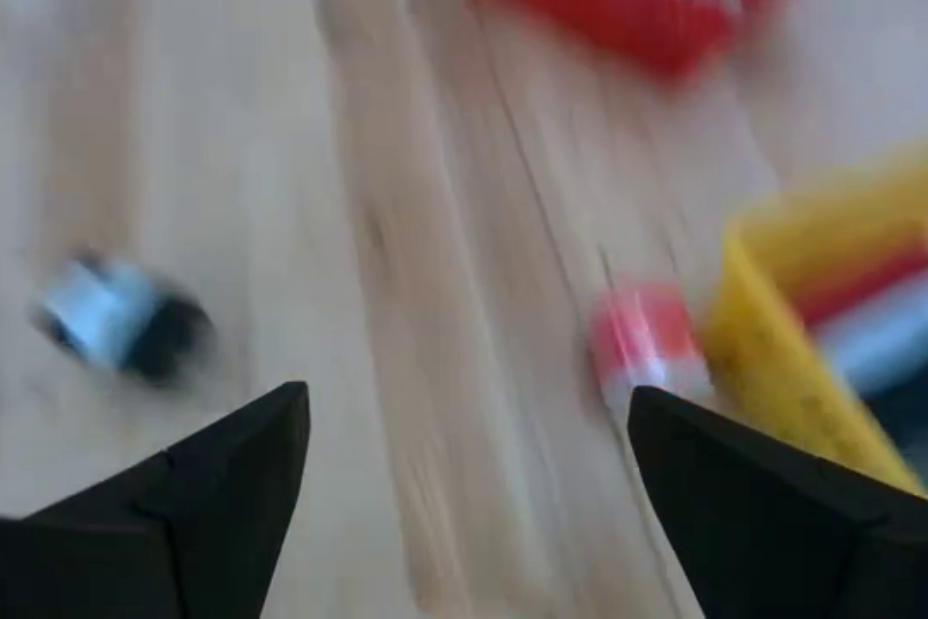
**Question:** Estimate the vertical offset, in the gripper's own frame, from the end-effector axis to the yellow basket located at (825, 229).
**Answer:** Up 19 millimetres.

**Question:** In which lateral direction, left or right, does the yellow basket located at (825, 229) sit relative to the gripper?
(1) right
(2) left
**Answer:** (1)

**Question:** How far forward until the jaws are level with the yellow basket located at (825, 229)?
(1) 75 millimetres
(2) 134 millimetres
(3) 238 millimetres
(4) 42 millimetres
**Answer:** (1)

